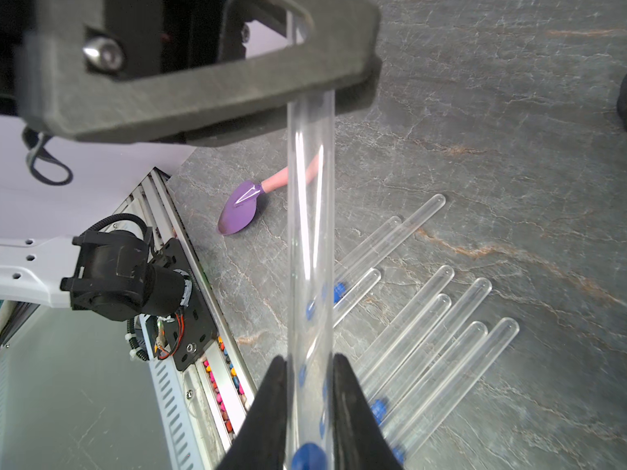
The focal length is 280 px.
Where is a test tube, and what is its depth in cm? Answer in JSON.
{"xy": [426, 412], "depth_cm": 23.6}
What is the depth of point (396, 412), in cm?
24.5
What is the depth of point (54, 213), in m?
0.556
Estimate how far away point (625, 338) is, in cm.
20.1
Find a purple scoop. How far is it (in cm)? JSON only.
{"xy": [237, 214], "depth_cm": 41.1}
